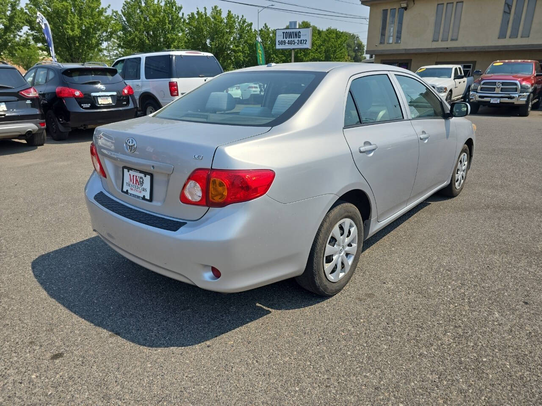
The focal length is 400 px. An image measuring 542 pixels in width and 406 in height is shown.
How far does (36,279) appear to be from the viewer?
3230 mm

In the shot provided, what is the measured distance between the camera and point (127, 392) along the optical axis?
2137 mm

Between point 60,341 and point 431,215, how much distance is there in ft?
12.7

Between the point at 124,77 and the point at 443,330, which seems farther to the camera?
the point at 124,77

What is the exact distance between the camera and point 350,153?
286 centimetres

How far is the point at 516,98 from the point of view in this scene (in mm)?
14797

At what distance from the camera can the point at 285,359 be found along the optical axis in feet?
7.80

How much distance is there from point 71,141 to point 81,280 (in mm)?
7260

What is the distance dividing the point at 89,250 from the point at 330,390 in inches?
103

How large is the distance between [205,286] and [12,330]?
1335mm

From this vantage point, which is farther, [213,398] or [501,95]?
[501,95]

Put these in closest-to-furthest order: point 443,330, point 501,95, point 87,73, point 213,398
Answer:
point 213,398
point 443,330
point 87,73
point 501,95

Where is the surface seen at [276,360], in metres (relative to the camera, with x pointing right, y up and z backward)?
(0.03, -0.93, -2.38)

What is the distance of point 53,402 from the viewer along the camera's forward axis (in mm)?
2062

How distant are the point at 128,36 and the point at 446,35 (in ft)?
83.6

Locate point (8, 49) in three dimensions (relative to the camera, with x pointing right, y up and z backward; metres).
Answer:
(-19.91, 11.66, -30.64)

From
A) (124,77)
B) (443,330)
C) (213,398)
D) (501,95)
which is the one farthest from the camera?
(501,95)

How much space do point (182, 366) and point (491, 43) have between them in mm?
32199

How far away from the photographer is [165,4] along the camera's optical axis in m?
35.0

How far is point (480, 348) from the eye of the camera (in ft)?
8.01

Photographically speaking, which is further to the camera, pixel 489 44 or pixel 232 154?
pixel 489 44

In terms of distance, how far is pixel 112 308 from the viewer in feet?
9.34

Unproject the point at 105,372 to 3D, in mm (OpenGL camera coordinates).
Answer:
(-929, -953, -2271)
